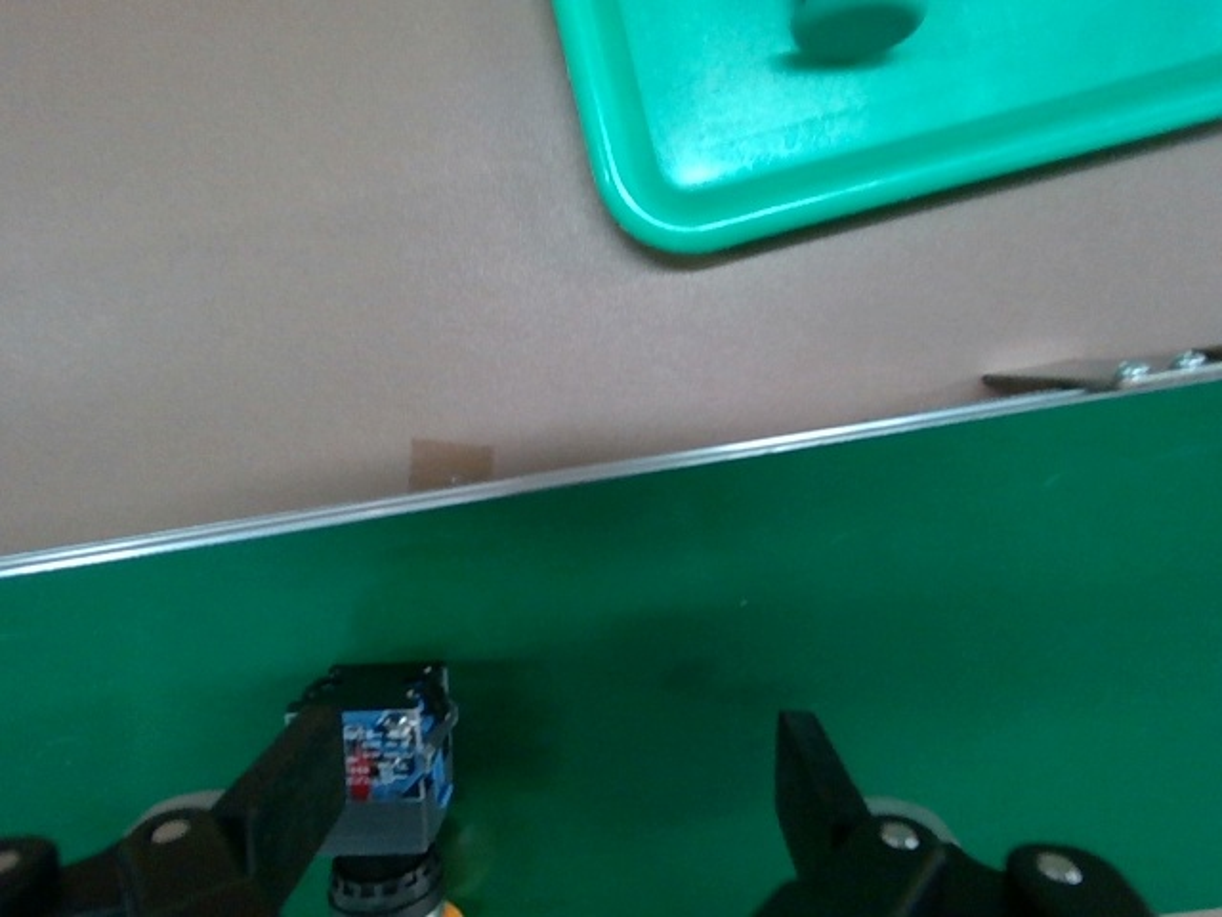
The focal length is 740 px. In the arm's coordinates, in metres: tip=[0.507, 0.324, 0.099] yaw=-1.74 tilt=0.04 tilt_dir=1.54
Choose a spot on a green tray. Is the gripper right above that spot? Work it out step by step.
Green tray: pixel (728, 142)
Going straight down, the gripper lands at: (578, 669)
Error right in the picture ≈ 0.047 m
Error up in the picture ≈ 0.154 m
Picture right, in the arm's axes = (cos(yaw), sin(yaw)) = (cos(-1.74), sin(-1.74)) = (-0.168, -0.986)
Picture up, in the arm's axes = (-sin(yaw), cos(yaw)) = (0.986, -0.168)
Move = error right · picture right + error up · picture up = 0.047 · (-0.168, -0.986) + 0.154 · (0.986, -0.168) = (0.144, -0.072) m
Goal = tip + move = (0.507, 0.324) + (0.144, -0.072) = (0.651, 0.252) m
Distance to move = √(0.144² + (-0.072)²) = 0.161 m
Lined up (within 0.02 m)? 0.161 ≥ 0.02, so no
